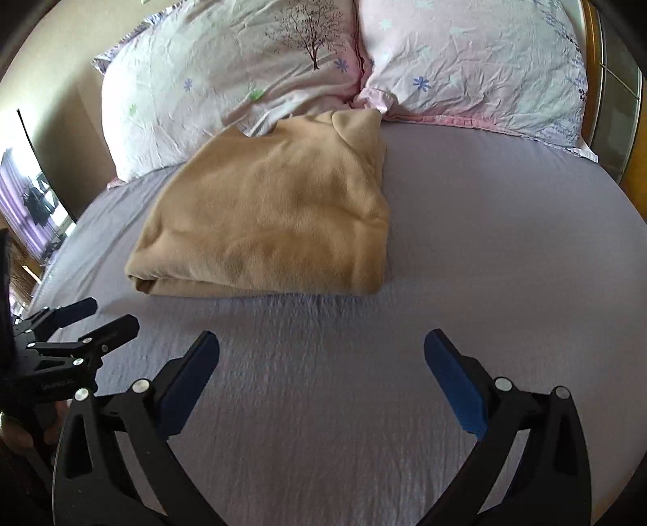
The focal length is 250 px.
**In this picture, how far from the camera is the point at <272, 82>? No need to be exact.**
11 inches

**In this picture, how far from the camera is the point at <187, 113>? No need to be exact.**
11 inches

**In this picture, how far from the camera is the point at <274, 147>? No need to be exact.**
8 inches

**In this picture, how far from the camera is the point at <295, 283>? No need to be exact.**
5 inches

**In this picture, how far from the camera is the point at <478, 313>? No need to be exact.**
5 inches

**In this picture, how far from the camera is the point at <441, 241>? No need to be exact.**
6 inches

